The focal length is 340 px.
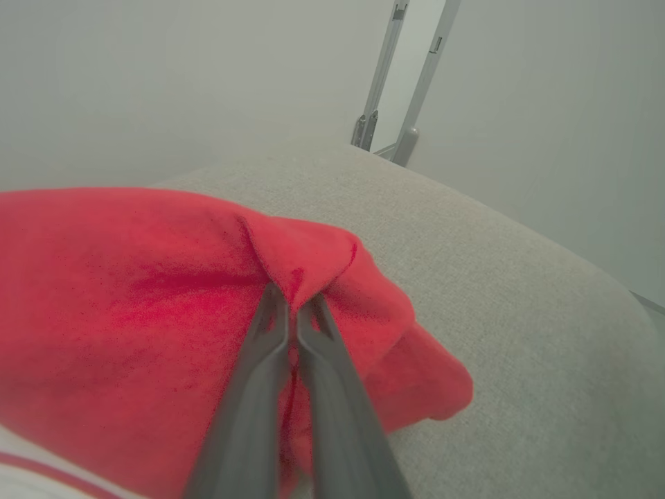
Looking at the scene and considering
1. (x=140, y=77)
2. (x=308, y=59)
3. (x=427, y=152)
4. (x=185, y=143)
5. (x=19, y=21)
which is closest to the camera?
(x=19, y=21)

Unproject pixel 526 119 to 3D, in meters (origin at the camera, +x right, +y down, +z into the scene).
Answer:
(0.395, -0.266, 0.737)

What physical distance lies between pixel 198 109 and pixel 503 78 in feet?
2.061

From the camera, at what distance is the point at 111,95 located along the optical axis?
48.1 cm

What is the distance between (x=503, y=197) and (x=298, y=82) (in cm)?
53.0

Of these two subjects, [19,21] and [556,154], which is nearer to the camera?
[19,21]

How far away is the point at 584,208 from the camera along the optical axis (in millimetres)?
724

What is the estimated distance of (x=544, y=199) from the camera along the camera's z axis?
762mm

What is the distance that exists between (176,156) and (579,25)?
745 mm

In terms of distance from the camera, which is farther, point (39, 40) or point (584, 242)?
point (584, 242)

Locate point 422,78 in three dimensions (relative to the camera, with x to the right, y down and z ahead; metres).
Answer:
(0.213, -0.410, 0.852)

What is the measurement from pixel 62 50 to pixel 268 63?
371mm

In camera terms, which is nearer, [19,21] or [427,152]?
[19,21]

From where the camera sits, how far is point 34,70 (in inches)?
15.31

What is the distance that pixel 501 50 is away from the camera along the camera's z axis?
739 millimetres

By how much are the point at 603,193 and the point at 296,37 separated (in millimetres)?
679

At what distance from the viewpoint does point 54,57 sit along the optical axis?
400 millimetres

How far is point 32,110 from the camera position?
1.336 ft

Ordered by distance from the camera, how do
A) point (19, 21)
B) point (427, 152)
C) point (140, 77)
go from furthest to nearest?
point (427, 152), point (140, 77), point (19, 21)

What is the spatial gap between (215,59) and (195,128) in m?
0.124

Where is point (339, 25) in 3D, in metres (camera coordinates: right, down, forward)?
(0.014, -0.504, 0.783)

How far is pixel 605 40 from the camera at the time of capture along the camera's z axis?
0.598 meters

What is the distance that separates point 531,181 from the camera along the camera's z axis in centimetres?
76.6
